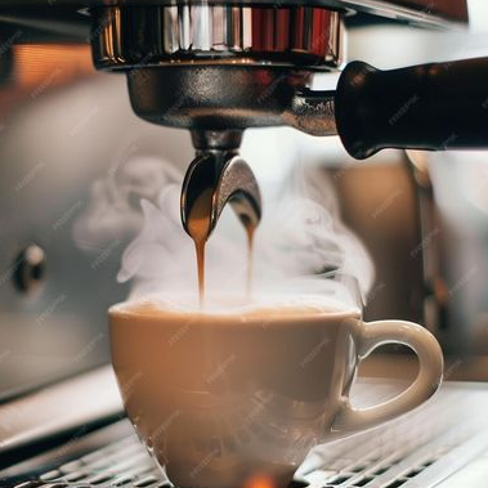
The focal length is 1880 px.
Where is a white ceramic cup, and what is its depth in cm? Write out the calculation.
Pixel: (251, 385)
Edges: (122, 395), (442, 372)
Span in the image = sqrt((442 - 122)**2 + (395 - 372)**2) = 321 px
True span ~ 9.7 cm
Depth = focal length * true span / span in the image = 1880 * 9.7 / 321 = 56.8 cm
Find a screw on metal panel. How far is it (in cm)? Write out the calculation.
Pixel: (30, 268)
Edges: (25, 292), (34, 244)
Span in the image = sqrt((34 - 25)**2 + (292 - 244)**2) = 49 px
True span ~ 1.7 cm
Depth = focal length * true span / span in the image = 1880 * 1.7 / 49 = 65.2 cm
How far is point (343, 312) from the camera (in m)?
0.578
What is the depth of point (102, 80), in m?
0.693
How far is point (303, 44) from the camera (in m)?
0.568
